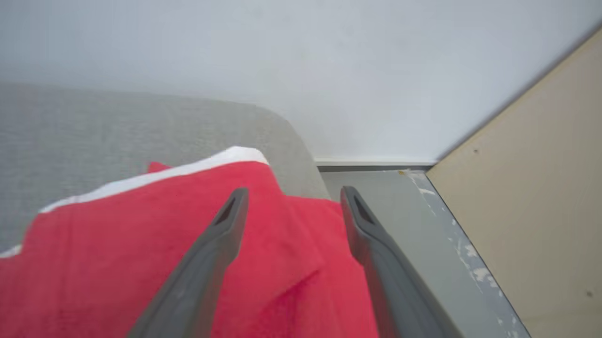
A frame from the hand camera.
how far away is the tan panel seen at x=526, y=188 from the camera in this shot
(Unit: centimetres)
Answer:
61.7 centimetres
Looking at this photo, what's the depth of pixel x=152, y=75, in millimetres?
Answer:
361 millimetres
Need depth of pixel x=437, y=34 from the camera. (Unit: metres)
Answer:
0.441 metres
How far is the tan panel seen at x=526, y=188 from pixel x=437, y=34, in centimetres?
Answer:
50.2 centimetres
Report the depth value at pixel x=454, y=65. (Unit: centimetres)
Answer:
51.5 centimetres
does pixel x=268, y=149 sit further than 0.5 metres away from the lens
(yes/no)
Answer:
no
